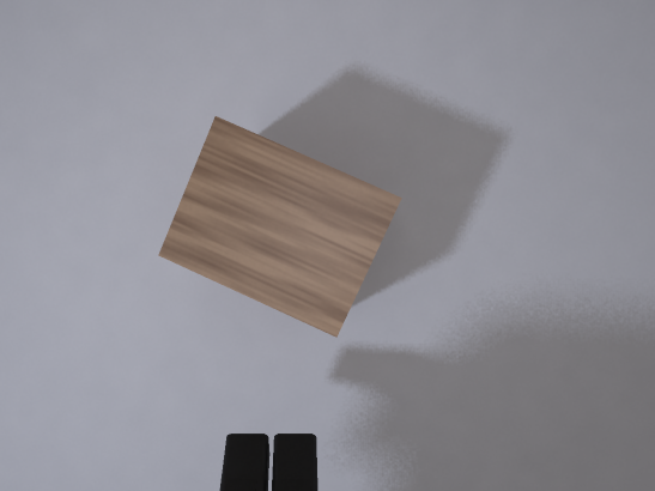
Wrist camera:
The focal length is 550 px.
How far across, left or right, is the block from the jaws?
Something like 0.001 metres to the right.
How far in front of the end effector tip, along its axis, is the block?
0.019 metres or so.
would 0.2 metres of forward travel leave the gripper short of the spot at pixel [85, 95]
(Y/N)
N
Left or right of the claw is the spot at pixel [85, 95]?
Hmm, left.
